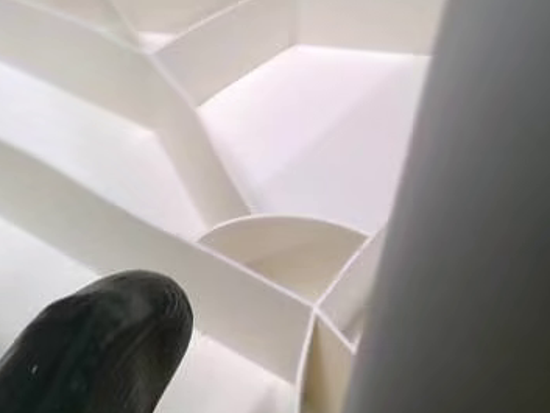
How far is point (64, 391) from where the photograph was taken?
0.07 m

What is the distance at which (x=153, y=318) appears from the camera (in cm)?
7.9

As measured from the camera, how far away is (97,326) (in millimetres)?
72

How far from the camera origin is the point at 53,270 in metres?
0.17

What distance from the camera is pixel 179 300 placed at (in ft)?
0.30

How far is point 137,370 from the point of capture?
0.244ft

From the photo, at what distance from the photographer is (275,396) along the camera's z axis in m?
0.14

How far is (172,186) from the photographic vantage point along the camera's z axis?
0.20 meters
